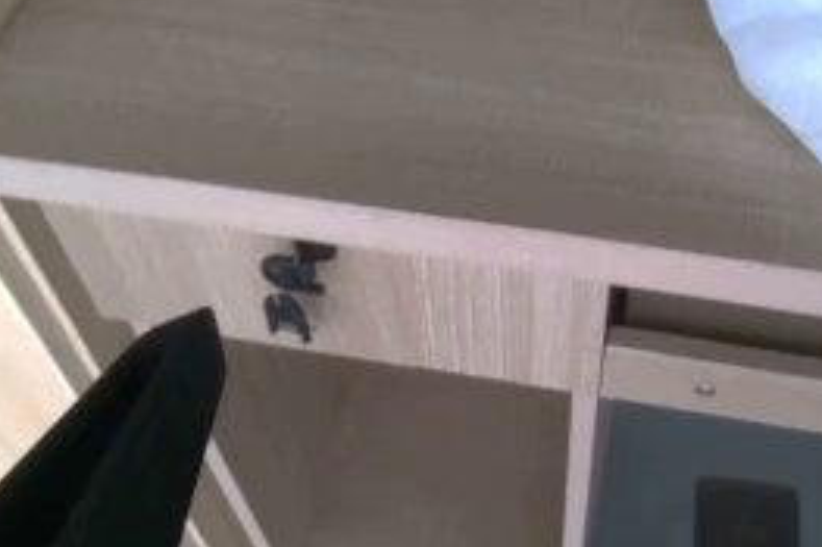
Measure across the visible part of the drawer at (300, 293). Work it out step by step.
Real size ≈ 28.6 cm
Endpoints: (69, 258), (594, 339)
Size in pixels = √((594 - 69)² + (339 - 258)²) = 531 px
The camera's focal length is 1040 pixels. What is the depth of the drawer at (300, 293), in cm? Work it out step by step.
Distance from the camera = focal length × real size / size in pixels = 1040 × 28.6 / 531 = 56.0 cm
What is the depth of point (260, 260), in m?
0.49
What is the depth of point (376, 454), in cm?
105.6
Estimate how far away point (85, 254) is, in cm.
55.1
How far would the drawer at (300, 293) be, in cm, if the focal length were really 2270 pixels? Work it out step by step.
Distance from the camera = focal length × real size / size in pixels = 2270 × 28.6 / 531 = 122.3 cm
